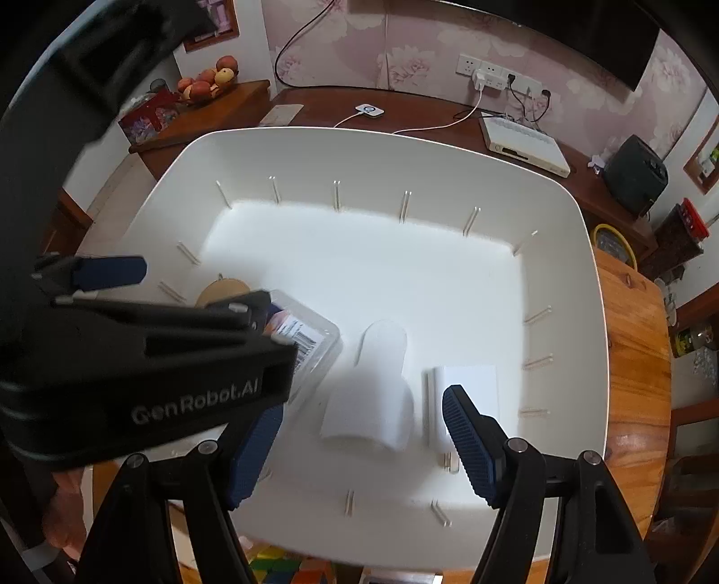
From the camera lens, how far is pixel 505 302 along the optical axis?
0.682ft

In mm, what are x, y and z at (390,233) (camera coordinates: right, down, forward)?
(23, -70, 226)

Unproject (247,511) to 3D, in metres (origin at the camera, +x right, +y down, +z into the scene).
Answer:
(-0.055, 0.092, 0.099)

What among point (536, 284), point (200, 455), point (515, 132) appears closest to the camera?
point (200, 455)

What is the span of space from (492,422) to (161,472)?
114 millimetres

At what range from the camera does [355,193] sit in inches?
8.40

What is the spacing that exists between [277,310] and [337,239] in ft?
0.291

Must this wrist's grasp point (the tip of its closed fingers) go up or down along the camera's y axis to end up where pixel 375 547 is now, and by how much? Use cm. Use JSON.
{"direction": "down", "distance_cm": 6.6}

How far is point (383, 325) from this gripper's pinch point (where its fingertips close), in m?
0.067

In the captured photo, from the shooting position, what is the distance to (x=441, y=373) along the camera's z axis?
16.3 cm

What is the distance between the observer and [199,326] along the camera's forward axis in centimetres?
7.1

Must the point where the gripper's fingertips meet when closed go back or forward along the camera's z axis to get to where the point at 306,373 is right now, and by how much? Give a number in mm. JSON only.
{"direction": "forward", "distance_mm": 27}

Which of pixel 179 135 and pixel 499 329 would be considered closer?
pixel 499 329

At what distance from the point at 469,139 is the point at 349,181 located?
77.6cm

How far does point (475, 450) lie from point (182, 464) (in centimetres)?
9.3

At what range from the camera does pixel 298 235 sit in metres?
0.225

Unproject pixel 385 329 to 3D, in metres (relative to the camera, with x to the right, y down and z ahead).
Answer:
(0.015, 0.008, 0.187)

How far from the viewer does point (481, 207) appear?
7.73 inches

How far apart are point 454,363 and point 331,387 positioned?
0.292 feet

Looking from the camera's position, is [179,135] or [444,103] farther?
[444,103]

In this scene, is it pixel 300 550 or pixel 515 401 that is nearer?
pixel 300 550

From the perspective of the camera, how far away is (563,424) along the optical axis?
128 millimetres

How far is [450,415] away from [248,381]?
0.080 meters

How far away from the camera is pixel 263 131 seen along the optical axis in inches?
6.40

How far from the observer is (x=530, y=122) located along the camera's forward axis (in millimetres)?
766

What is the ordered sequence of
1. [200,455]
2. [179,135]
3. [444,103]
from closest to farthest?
[200,455] < [179,135] < [444,103]

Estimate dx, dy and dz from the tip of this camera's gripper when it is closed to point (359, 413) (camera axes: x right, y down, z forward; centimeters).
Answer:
(-0.4, 2.0, 2.8)
